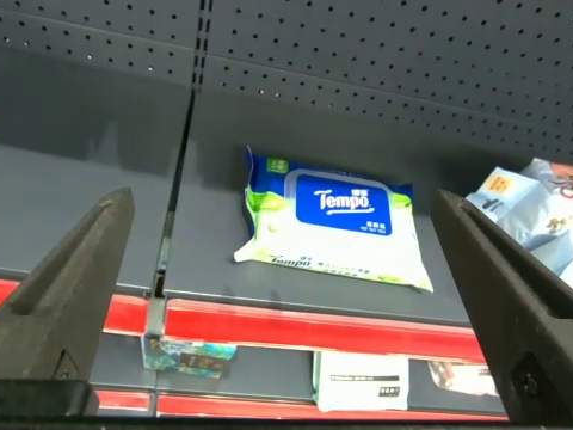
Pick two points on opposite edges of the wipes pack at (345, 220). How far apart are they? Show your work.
Physical size ≈ 17.1 cm
Endpoints: (246, 205), (414, 231)
Size in the image = sqrt((414 - 246)^2 + (231 - 205)^2) = 170 px
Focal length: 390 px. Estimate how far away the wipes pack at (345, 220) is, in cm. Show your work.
Distance from the camera = focal length * physical size / size in the image = 390 * 17.1 / 170 = 39.2 cm
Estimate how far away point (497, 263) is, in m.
0.091
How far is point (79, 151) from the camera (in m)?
0.419
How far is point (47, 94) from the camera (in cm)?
45.6
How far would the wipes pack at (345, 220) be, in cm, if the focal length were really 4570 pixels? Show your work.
Distance from the camera = focal length * physical size / size in the image = 4570 * 17.1 / 170 = 459.7 cm
